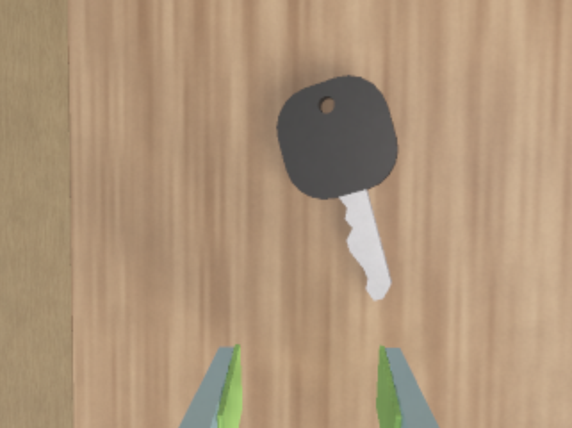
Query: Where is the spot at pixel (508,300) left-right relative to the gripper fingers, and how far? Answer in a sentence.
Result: It comes to 46 mm right.
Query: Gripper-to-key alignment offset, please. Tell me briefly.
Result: Roughly 8 mm right and 44 mm up.
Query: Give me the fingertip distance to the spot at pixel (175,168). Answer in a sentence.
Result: I'd put it at 64 mm.
